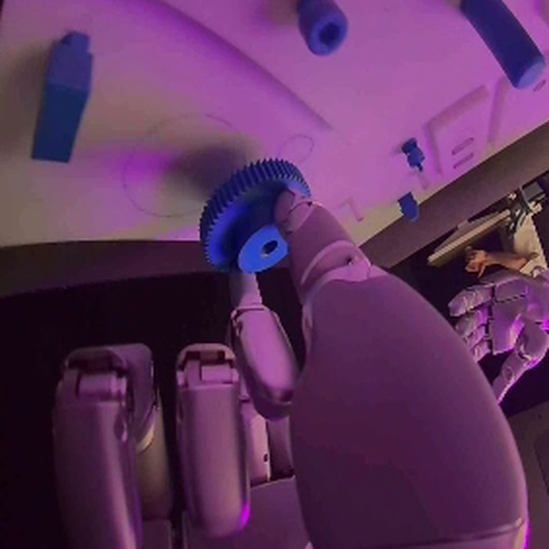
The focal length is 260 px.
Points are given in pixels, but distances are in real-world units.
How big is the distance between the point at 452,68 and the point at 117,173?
18.5cm

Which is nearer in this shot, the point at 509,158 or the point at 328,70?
the point at 328,70

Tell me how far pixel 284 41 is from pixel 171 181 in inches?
3.09

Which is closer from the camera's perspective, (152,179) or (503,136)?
(152,179)

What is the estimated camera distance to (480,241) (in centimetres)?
140.9

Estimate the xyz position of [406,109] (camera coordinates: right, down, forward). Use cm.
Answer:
(8.1, -8.9, 14.5)

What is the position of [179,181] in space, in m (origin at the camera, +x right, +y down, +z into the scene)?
(-0.050, -0.039, 0.131)

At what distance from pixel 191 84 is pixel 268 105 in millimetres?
37

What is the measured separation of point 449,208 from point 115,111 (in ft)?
1.602

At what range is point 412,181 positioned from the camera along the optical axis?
0.245 meters

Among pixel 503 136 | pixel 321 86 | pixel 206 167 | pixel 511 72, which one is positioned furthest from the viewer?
pixel 503 136

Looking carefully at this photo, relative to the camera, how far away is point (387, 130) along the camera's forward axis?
160 mm

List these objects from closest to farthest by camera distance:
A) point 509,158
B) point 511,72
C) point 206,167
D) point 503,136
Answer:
point 511,72 < point 206,167 < point 503,136 < point 509,158

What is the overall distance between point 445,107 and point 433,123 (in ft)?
0.044

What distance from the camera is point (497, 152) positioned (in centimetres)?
24.6

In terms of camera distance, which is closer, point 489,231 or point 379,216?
point 379,216

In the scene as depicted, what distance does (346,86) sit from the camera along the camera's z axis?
4.17 inches

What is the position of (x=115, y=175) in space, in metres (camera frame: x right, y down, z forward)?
(-0.073, -0.038, 0.108)

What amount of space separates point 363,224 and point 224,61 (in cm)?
25.0

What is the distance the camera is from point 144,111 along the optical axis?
91 mm

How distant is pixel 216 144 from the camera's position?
122 mm

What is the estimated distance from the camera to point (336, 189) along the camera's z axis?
20.8cm

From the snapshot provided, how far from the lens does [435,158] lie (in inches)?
8.30
